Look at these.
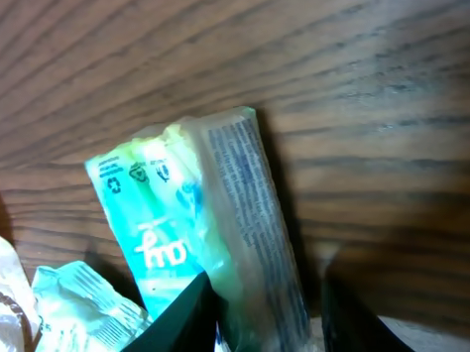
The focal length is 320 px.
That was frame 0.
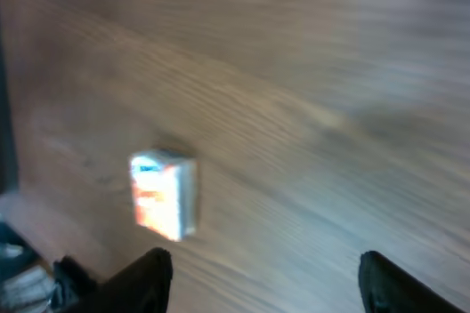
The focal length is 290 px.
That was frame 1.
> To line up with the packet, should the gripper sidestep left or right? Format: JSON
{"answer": "left"}
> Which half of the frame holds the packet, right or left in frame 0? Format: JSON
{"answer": "left"}
